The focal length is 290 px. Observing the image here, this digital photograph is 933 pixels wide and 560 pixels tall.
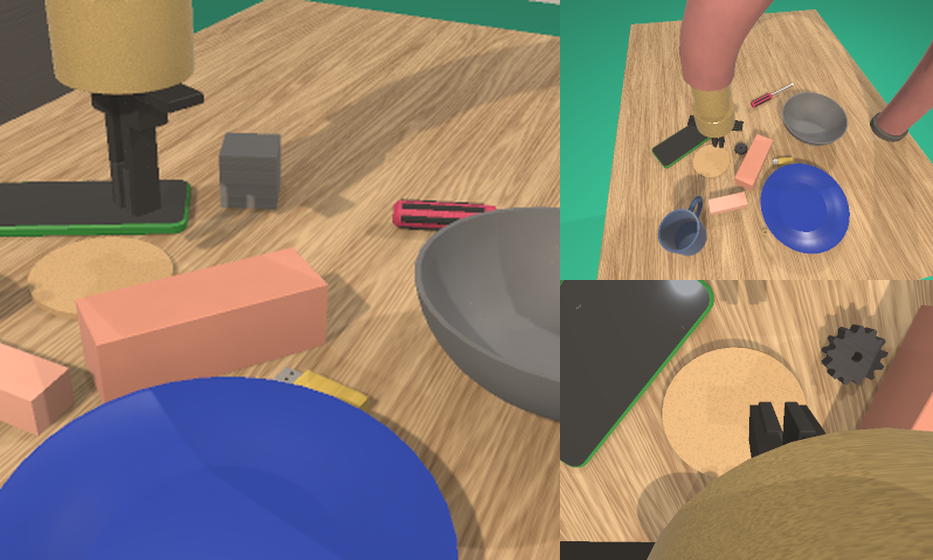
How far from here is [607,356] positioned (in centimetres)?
15.5

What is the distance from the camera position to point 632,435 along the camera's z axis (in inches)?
7.30

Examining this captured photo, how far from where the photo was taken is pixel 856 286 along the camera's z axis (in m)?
0.155

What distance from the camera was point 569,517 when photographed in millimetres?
210

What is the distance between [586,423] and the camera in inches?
6.75

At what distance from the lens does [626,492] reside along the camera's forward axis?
204 mm

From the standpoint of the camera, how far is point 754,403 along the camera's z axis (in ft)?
0.579

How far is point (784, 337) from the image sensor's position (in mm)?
165

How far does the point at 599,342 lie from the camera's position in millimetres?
151

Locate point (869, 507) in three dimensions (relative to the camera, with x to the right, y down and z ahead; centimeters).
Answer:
(1.1, 0.8, 2.8)
